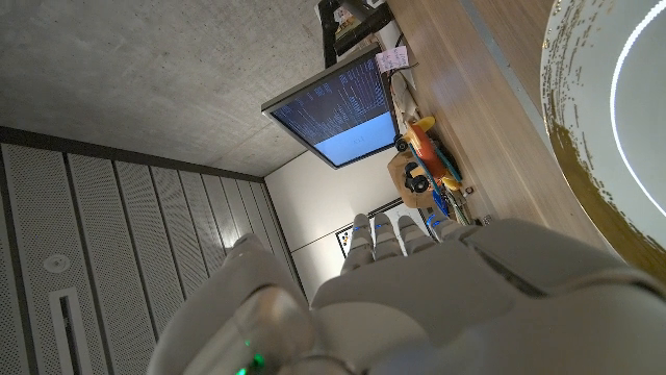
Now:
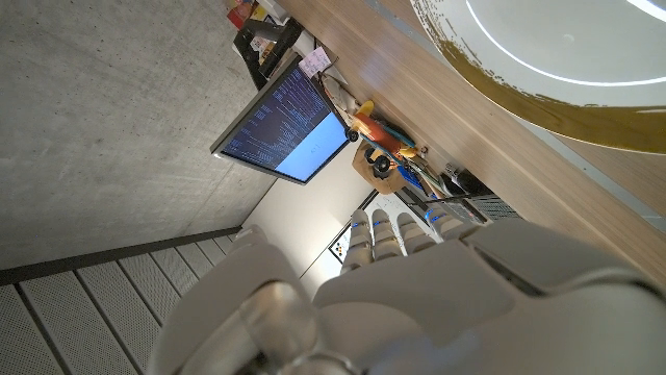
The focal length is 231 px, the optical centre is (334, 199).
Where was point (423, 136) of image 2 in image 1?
[472, 176]
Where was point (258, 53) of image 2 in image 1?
[338, 24]
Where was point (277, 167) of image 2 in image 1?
[316, 144]
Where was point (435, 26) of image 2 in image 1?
[556, 106]
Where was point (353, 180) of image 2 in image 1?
[382, 180]
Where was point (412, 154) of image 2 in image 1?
[454, 187]
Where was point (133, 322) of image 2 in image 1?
[147, 226]
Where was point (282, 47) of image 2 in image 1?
[365, 30]
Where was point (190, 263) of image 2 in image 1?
[210, 194]
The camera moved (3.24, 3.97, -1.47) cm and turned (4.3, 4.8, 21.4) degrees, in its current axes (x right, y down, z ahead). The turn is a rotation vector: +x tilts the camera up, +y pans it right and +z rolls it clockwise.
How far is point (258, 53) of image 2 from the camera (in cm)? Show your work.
Match in image 1: (338, 24)
Lens distortion: small, but non-square pixels can throw off triangulation
Depth ≈ 85.8 cm
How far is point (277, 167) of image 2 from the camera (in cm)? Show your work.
Match in image 1: (316, 144)
Lens distortion: small
With the camera's turn undone = (316, 144) rotated by (-4.3, -4.8, -21.4) degrees = (281, 175)
Disparity in y = 175 − 167 = 8 px, too small to triangulate
Depth ≈ 96.4 cm
